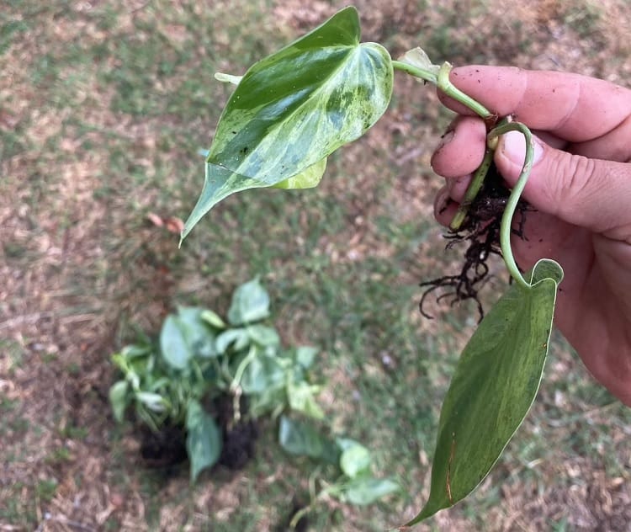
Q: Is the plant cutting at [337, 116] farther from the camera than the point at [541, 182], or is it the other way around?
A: The point at [541, 182] lies farther out.
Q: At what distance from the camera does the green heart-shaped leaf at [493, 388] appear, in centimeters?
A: That's 24.9 centimeters.
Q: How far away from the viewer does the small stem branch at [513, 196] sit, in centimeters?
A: I'd estimate 26.4 centimeters.
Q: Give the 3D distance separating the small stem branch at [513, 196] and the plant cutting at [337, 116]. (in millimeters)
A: About 57 millimeters, straight-line.
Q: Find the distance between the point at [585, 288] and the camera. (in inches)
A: That's 15.1 inches.
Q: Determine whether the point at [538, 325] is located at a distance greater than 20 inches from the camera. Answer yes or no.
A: No
